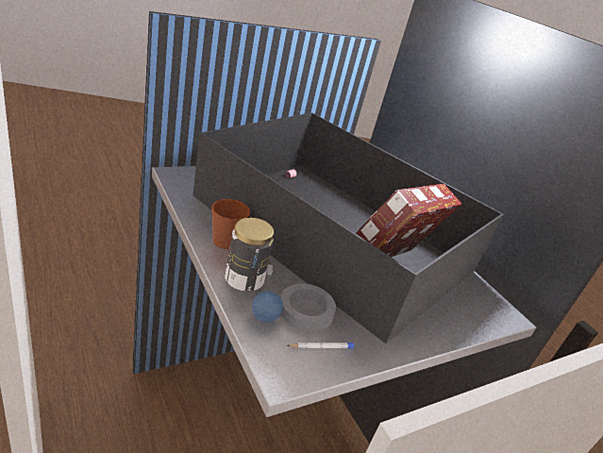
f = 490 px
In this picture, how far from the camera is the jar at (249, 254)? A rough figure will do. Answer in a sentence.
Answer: I'd estimate 91cm.
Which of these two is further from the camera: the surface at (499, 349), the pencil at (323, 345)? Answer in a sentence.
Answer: My answer is the surface at (499, 349).
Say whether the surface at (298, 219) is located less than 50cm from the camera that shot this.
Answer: nope
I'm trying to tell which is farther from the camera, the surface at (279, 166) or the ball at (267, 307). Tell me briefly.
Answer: Probably the surface at (279, 166).
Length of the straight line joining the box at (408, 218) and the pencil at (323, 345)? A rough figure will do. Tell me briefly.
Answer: Just about 28cm.
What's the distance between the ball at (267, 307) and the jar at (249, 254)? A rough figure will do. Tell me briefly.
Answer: Looks like 11cm.
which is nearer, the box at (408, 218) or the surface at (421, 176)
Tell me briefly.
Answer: Looks like the box at (408, 218).
